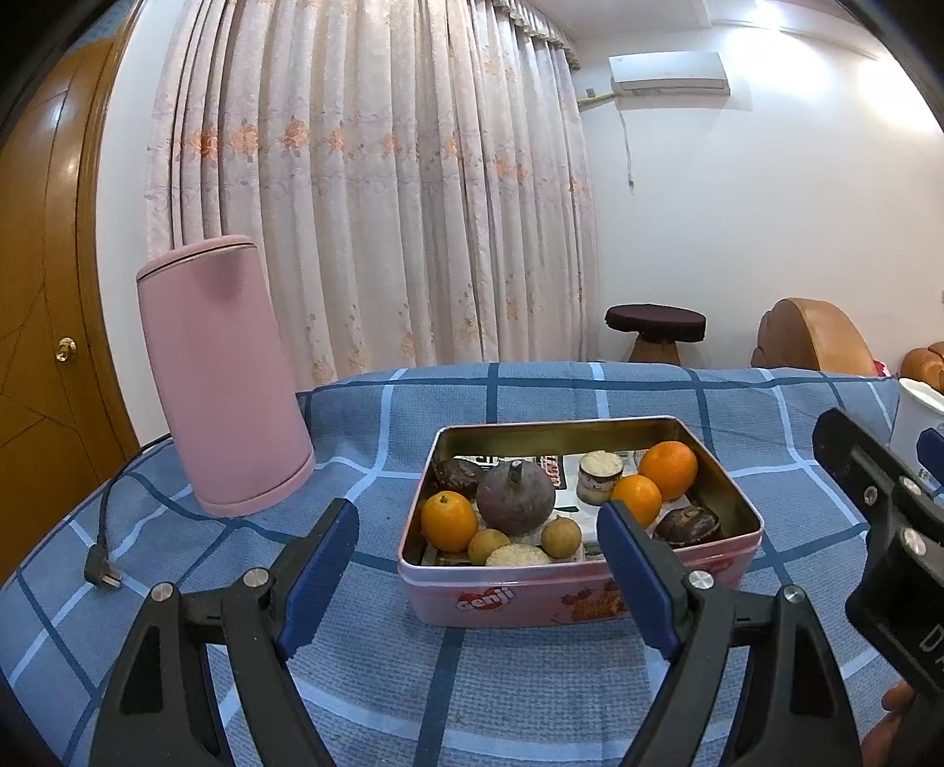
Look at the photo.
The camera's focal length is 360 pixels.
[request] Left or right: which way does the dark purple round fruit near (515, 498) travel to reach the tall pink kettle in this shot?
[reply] Left
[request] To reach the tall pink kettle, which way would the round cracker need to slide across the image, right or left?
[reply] Left
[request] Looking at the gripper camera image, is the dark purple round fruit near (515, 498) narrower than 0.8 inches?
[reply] Nope
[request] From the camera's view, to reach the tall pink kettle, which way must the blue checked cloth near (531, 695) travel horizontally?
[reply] Left
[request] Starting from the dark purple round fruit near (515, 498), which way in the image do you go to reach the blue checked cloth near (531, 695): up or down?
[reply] Down
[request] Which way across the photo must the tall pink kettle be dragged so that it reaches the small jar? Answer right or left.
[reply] Right
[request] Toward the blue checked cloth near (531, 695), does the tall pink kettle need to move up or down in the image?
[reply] Down
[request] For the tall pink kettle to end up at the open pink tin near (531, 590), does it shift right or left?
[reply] Right
